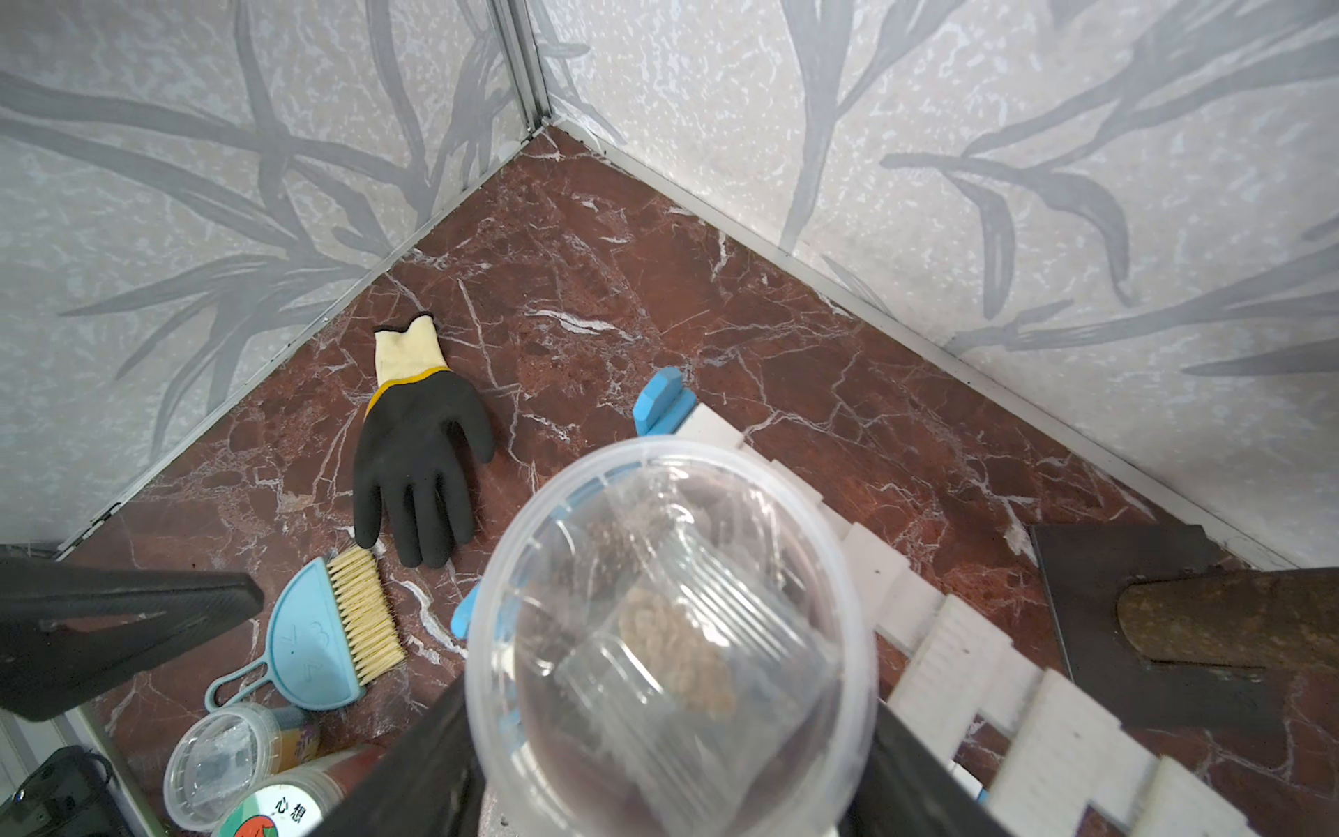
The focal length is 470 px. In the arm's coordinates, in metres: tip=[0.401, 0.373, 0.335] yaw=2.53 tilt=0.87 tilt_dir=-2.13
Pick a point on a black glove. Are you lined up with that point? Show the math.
Black glove: at (406, 466)
Going straight down, the gripper lands at: (677, 653)
Offset right in the picture ≈ -0.244 m
Offset up in the picture ≈ 0.141 m
Picture right, in the arm's axes = (cos(yaw), sin(yaw)) = (cos(2.53), sin(2.53)) = (-0.819, 0.574)
Picture up, in the arm's axes = (-sin(yaw), cos(yaw)) = (-0.574, -0.819)
Move = offset right * picture right + offset up * picture up = -0.244 * (-0.819, 0.574) + 0.141 * (-0.574, -0.819) = (0.119, -0.256) m
New position = tip + move = (0.401, 0.373) + (0.119, -0.256) = (0.520, 0.117) m
Distance to move = sqrt(0.119^2 + (-0.256)^2) = 0.282 m
Lined up (within 0.02 m)? 0.282 >= 0.02, so no
